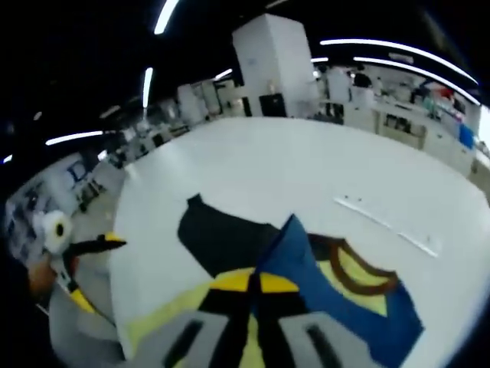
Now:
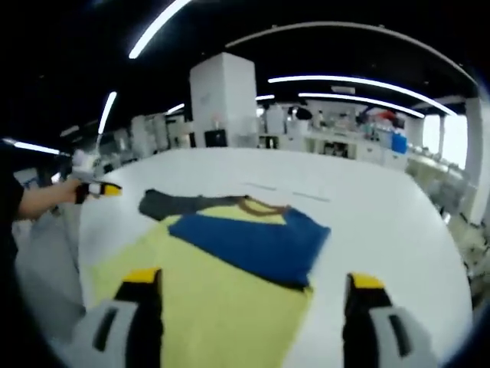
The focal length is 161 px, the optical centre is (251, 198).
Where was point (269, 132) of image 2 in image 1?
[332, 98]
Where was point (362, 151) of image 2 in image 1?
[432, 136]
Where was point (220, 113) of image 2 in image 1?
[273, 77]
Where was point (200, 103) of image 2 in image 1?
[249, 67]
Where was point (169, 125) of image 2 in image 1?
[219, 90]
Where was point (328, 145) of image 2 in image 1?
[390, 116]
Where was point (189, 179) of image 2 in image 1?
[248, 178]
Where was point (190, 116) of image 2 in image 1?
[240, 81]
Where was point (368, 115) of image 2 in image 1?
[427, 89]
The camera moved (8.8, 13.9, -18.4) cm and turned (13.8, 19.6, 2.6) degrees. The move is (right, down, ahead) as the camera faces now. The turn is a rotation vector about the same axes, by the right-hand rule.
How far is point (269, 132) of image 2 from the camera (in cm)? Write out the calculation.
Match in image 1: (332, 98)
Lens distortion: too large to triangulate
Depth by eye ≈ 241.7 cm
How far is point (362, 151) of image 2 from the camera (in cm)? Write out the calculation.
Match in image 1: (432, 136)
Lens distortion: too large to triangulate
Depth by eye ≈ 174.6 cm
